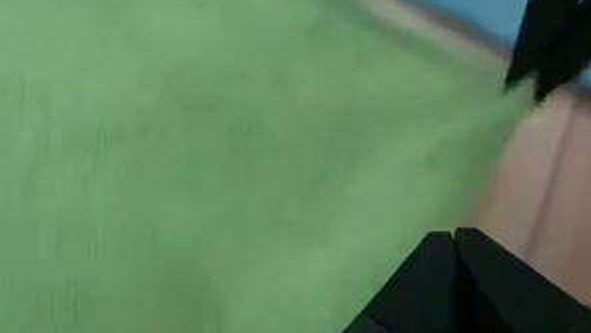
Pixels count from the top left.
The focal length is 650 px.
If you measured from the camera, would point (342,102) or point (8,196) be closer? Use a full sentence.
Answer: Of point (342,102) and point (8,196), the lower depth value goes to point (8,196).
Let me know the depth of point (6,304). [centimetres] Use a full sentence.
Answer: Point (6,304) has a depth from the camera of 13.3 cm.
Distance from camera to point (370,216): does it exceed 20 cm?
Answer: No
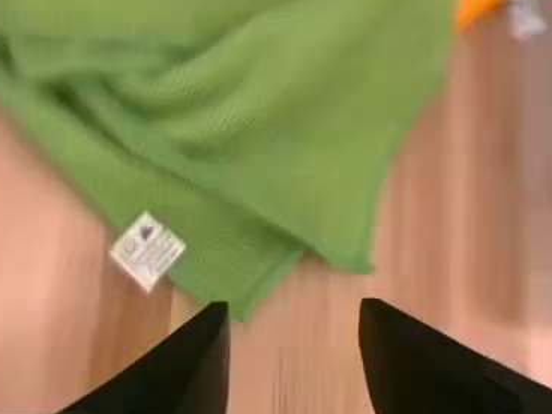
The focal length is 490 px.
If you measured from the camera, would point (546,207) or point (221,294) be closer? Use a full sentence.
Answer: Of point (546,207) and point (221,294), the lower depth value goes to point (221,294).
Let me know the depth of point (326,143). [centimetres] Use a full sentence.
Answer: Point (326,143) has a depth from the camera of 20.8 cm.
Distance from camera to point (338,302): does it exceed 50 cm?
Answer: No
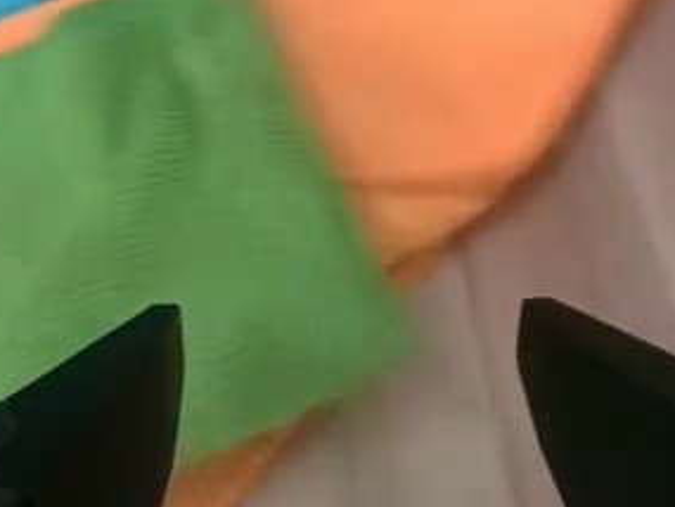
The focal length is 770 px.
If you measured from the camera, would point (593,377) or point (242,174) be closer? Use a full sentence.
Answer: Of point (593,377) and point (242,174), the lower depth value goes to point (593,377).
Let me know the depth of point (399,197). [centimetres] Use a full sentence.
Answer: Point (399,197) has a depth from the camera of 14.9 cm.
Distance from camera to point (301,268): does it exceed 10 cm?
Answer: Yes
